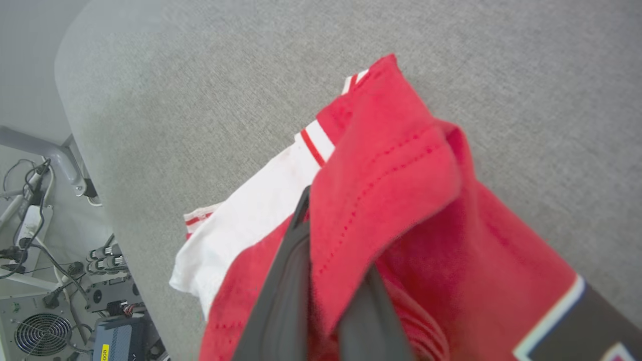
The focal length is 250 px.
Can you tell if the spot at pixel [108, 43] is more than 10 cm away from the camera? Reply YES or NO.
YES.
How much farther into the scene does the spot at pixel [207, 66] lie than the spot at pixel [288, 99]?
3.7 cm.
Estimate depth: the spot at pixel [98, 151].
25.2 cm.
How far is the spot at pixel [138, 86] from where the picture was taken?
24.1 cm.
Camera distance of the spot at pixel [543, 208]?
11.4 cm.
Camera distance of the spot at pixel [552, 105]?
12.6 cm.
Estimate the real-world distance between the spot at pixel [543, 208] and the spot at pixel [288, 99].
16.0 cm.
